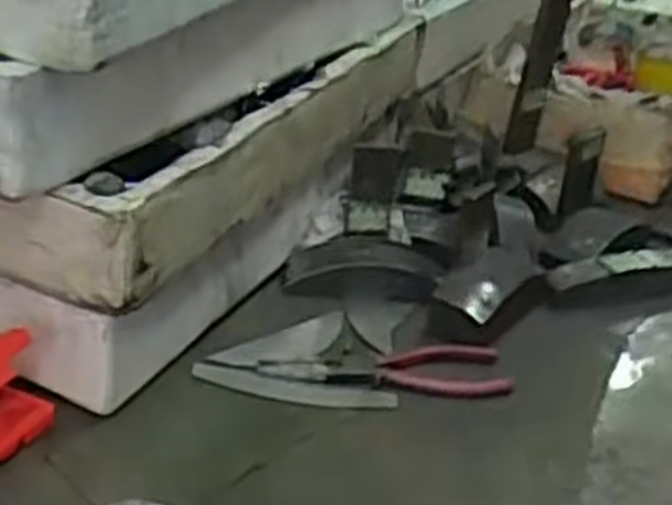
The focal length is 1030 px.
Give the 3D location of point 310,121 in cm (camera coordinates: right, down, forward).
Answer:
(-2.4, -11.3, 91.0)

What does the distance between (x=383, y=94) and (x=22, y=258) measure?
0.498 metres

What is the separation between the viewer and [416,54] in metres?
1.160

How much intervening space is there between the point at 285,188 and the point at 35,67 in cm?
32.1

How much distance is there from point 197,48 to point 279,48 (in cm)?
14.4

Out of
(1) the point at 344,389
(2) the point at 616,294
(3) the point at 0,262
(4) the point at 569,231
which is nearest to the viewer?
(3) the point at 0,262

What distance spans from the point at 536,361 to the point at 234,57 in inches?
14.13

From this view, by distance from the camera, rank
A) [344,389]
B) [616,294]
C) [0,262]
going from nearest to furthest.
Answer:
[0,262]
[344,389]
[616,294]

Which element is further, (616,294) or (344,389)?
(616,294)

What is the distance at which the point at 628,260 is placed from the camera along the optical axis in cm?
103.1

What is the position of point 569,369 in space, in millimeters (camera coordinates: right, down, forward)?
(192, 99, 900)

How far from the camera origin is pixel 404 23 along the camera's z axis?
1132mm

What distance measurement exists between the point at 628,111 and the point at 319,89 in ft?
1.393

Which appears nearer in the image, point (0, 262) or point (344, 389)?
point (0, 262)

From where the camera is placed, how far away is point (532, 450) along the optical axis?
78.9 cm

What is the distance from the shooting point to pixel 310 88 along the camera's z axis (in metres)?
0.902

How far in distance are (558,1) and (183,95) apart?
55.0 centimetres

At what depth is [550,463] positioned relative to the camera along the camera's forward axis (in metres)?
0.779

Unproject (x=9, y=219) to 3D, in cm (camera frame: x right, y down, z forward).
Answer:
(-22.6, -2.4, 69.4)

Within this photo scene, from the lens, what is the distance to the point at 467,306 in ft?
3.017

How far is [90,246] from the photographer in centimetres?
67.3

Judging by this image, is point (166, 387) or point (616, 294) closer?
point (166, 387)

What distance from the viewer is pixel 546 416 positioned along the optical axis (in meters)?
0.834
